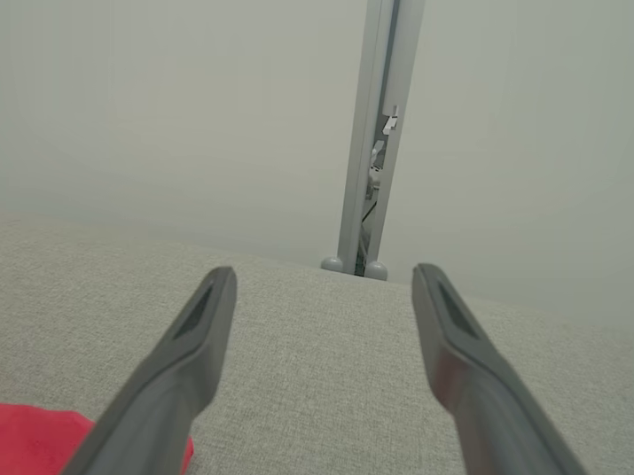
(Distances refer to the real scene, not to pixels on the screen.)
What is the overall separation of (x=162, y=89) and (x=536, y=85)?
1.811 ft

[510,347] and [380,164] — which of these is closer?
[510,347]

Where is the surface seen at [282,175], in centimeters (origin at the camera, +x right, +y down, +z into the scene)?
(-5.7, -10.1, 71.6)

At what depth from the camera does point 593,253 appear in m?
0.662

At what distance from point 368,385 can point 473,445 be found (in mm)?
226

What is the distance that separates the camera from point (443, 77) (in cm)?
61.6

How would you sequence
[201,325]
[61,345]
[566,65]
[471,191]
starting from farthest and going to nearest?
[471,191] → [566,65] → [61,345] → [201,325]

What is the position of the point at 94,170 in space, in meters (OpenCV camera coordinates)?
(-0.391, -0.117, 0.767)

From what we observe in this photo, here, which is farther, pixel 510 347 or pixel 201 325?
pixel 510 347

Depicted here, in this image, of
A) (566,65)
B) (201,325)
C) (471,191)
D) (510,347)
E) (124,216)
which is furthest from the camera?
(124,216)

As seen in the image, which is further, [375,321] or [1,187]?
[1,187]

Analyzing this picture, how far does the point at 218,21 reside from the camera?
2.093 feet

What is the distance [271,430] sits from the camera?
9.59 inches

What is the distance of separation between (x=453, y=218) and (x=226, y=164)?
37.8 cm

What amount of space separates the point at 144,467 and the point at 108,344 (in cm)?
26.7

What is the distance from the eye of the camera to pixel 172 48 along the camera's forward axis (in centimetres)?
66.4

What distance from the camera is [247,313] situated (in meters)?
0.349

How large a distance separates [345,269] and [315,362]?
46.5 cm

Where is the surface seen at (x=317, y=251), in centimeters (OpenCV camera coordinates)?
(-0.1, 2.4, 76.0)

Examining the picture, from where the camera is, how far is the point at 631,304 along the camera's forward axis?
680mm

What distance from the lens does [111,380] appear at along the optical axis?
0.266 meters

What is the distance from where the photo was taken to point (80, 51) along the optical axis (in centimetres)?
68.8

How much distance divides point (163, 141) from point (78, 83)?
0.164m
